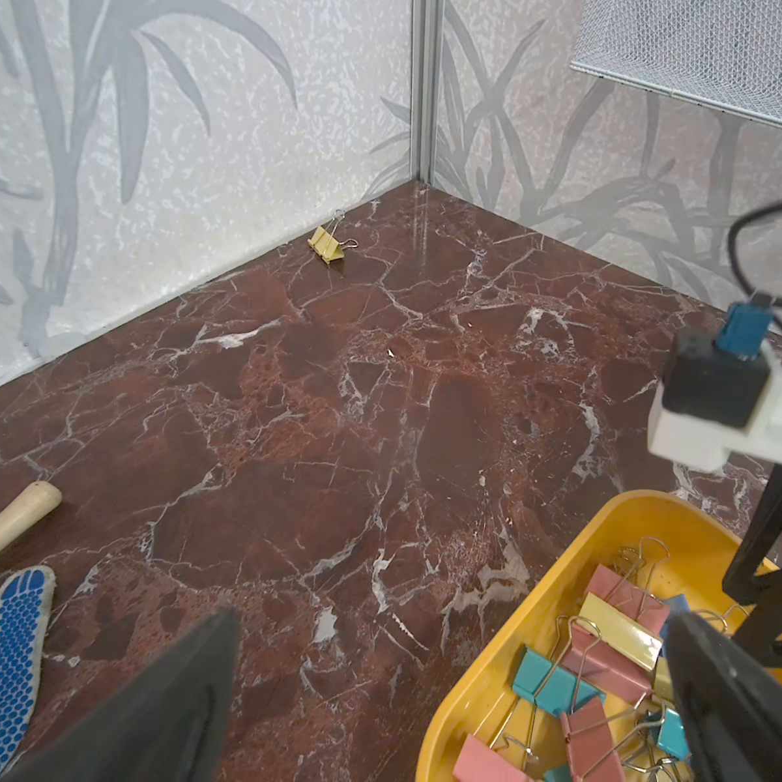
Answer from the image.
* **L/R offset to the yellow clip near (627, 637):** 113 mm right
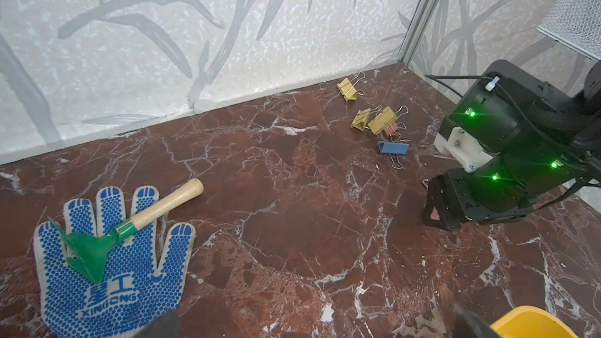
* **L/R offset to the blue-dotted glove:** 213 mm left
